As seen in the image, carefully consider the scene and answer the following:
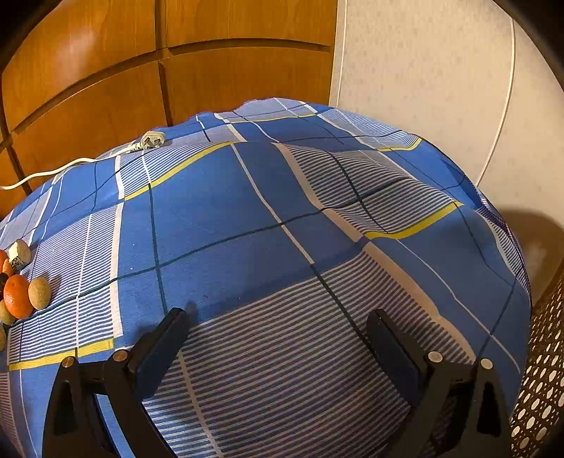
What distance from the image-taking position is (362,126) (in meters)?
0.332

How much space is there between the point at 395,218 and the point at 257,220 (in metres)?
0.119

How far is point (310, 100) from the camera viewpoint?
17.91 inches

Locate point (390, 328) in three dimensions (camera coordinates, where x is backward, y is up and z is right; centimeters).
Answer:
(-8.2, -3.6, 5.0)

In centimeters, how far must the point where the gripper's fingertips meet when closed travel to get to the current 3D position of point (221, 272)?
4.2

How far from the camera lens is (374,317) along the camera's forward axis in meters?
0.096

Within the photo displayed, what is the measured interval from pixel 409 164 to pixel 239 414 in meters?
0.341

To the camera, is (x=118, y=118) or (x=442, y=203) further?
(x=118, y=118)

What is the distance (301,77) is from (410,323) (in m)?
0.537

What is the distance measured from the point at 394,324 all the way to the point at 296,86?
0.527 m

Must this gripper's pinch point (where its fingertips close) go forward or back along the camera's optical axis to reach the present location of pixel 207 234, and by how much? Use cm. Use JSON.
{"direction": "forward", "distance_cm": 2.5}

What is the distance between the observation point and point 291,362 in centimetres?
9.7

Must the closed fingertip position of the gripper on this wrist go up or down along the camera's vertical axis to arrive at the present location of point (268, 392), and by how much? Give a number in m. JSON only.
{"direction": "down", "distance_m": 0.033}

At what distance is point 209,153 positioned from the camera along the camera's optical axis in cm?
19.3

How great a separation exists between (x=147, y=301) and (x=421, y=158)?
39.3 centimetres

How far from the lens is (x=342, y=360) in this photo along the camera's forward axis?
0.097 metres

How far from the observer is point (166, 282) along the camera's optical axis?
12.6 cm

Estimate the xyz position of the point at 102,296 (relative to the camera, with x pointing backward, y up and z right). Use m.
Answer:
(-0.113, -0.035, -0.123)

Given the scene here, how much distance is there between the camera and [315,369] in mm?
95

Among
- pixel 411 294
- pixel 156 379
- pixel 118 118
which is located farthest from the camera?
pixel 118 118

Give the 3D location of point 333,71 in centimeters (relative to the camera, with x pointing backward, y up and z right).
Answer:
(-41.0, 45.2, 14.4)

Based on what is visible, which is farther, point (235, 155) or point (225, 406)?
point (235, 155)

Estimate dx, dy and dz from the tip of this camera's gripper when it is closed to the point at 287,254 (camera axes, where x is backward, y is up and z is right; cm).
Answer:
(-1.5, 3.1, 0.5)

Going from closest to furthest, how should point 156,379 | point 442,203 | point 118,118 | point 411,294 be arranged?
point 156,379 < point 411,294 < point 442,203 < point 118,118

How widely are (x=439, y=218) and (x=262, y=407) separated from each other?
20.4 centimetres

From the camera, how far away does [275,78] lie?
37.3cm
